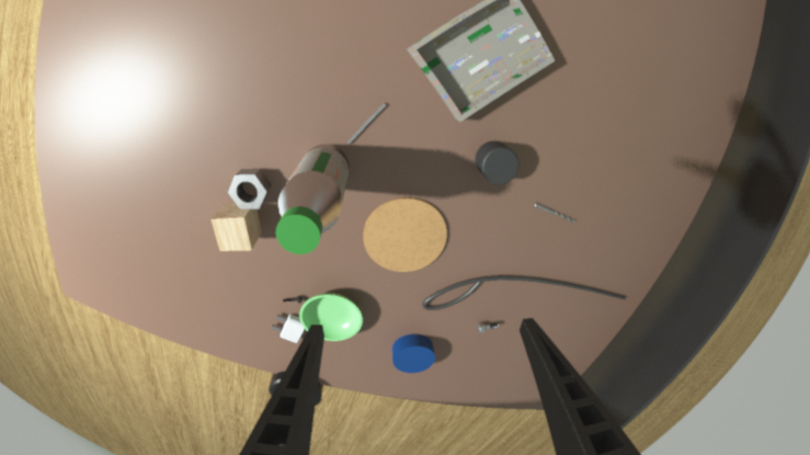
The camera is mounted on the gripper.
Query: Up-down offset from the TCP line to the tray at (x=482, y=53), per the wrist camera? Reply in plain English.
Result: 6.8 cm up.
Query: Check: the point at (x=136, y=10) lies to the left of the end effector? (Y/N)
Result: Y
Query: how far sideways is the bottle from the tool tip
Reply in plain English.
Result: About 5.9 cm to the left.
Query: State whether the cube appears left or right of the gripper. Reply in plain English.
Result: Pretty sure it's left.
